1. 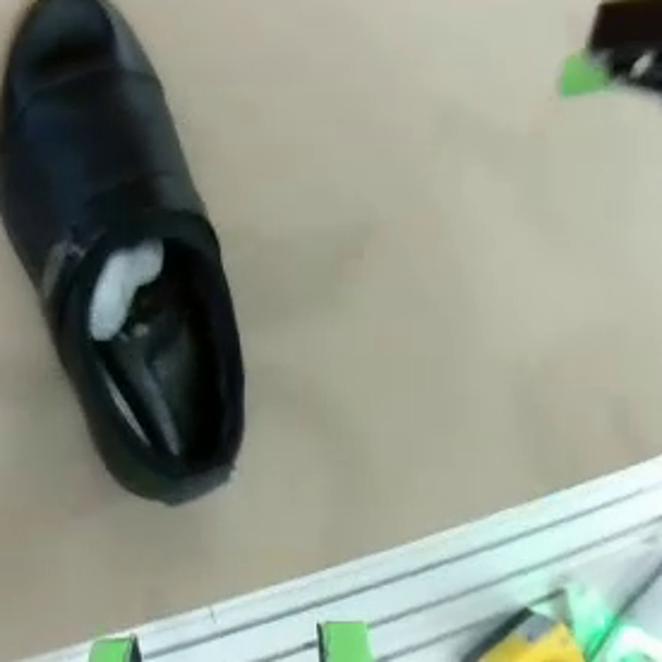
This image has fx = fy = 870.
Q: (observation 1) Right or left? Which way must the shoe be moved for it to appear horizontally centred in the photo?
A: right
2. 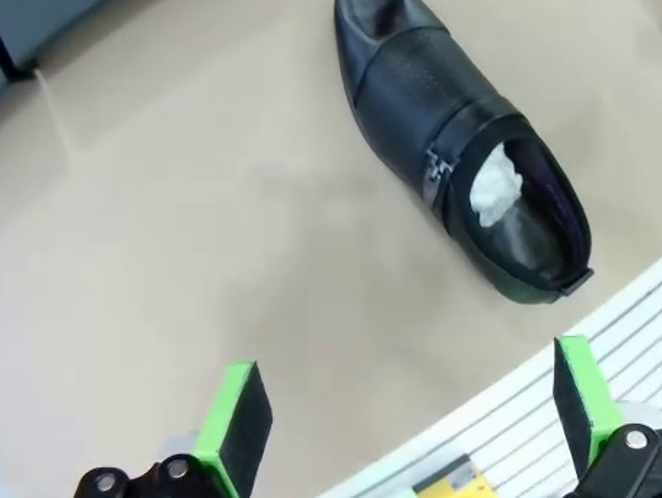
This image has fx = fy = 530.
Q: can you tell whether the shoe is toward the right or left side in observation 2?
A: right
